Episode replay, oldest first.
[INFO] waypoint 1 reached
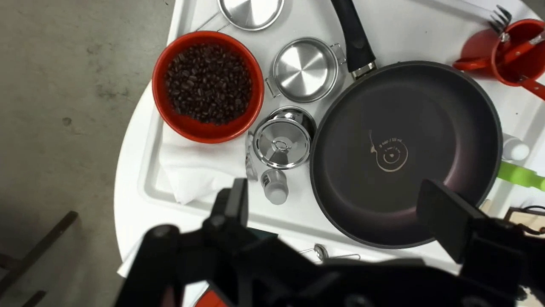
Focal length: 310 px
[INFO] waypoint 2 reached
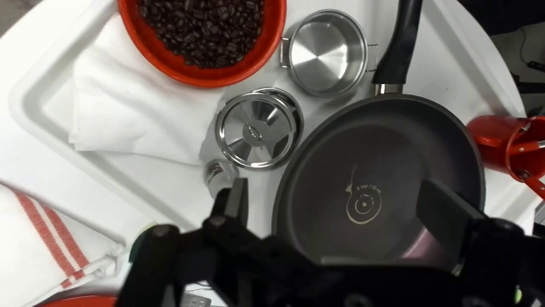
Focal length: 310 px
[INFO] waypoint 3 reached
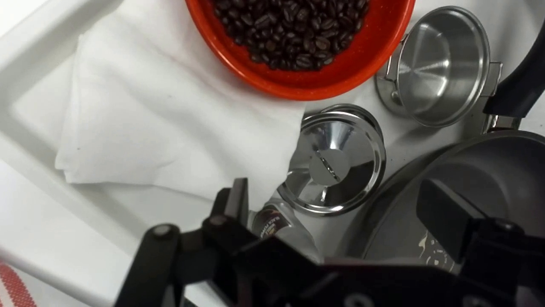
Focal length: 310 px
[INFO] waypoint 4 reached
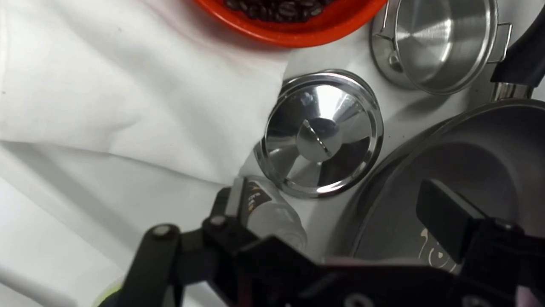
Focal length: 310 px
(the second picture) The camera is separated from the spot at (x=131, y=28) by 11.6 inches.
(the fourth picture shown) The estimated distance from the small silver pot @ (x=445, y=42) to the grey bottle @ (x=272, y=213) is 8.7 inches.
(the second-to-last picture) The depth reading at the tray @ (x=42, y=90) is 8.2 inches.
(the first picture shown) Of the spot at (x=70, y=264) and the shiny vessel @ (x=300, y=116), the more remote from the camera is the spot at (x=70, y=264).
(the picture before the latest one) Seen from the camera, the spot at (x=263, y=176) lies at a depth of 8.3 inches.
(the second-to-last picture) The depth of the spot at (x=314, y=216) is 11.7 inches.
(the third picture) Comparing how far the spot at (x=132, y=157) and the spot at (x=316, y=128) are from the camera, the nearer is the spot at (x=132, y=157).
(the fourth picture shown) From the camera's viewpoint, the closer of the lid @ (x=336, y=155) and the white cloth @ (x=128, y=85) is the white cloth.
